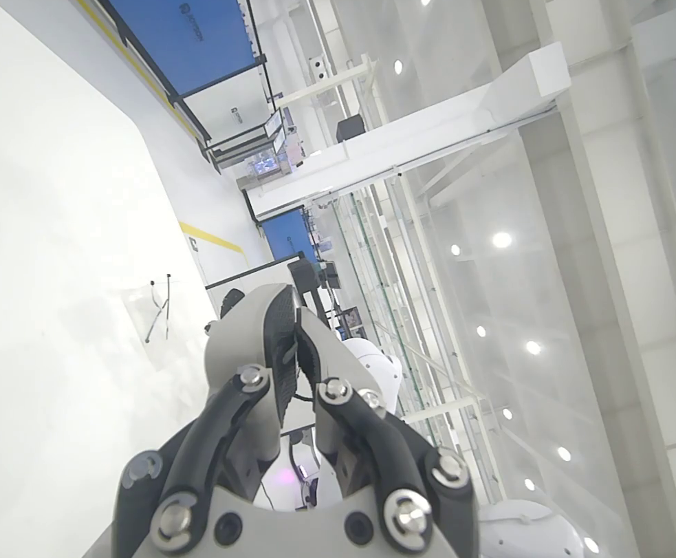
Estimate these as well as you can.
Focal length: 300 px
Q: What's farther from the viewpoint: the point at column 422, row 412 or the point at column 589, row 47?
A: The point at column 422, row 412.
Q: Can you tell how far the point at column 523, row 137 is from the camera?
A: Around 3.39 m.
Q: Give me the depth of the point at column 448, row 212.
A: Around 4.24 m.
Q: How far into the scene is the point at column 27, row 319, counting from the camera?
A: Around 0.23 m.
